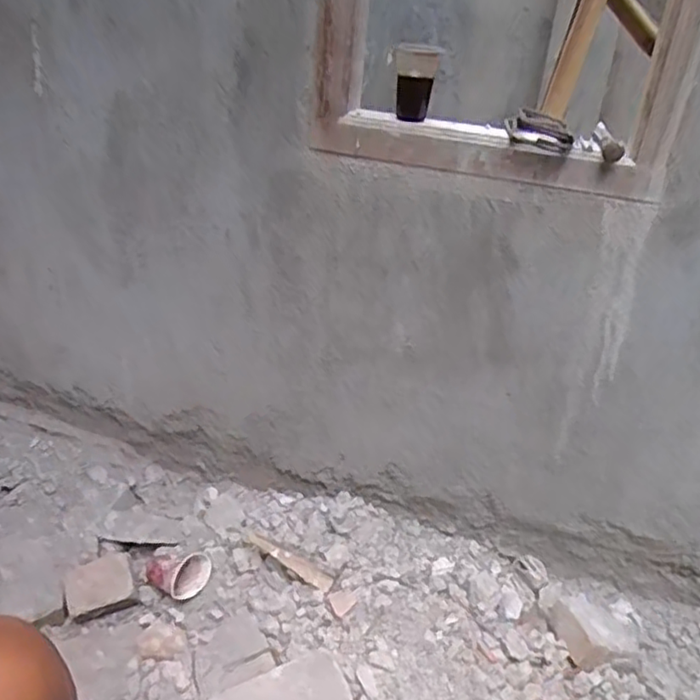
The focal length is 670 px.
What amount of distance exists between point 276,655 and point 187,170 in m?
0.77

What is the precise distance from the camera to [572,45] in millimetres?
1109

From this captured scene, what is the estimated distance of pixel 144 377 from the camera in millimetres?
1350

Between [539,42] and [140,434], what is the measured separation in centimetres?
216.2

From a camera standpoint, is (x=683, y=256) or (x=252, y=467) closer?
(x=683, y=256)

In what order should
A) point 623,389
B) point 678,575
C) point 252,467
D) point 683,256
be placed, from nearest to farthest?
point 683,256, point 623,389, point 678,575, point 252,467

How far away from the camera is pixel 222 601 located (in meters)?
1.09

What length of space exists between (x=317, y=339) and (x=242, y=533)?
1.242 feet

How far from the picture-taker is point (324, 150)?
988 mm

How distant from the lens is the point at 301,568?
1097 millimetres

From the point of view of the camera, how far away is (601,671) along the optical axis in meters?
0.99

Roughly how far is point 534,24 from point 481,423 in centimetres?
207.0

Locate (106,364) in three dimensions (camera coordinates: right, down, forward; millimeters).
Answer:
(-528, 32, 1465)

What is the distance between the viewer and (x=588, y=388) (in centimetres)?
100.8

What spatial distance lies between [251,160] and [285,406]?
0.43 metres

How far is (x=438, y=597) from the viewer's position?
42.38 inches

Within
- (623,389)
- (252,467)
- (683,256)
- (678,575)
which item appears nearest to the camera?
(683,256)

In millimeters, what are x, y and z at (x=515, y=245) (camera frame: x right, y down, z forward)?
(231, -146, 944)

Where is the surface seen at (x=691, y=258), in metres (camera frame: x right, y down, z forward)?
(0.451, -0.120, 0.890)

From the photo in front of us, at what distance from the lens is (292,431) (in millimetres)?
1202

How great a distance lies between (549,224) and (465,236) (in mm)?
117

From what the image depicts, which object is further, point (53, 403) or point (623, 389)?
point (53, 403)

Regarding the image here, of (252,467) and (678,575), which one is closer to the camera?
(678,575)
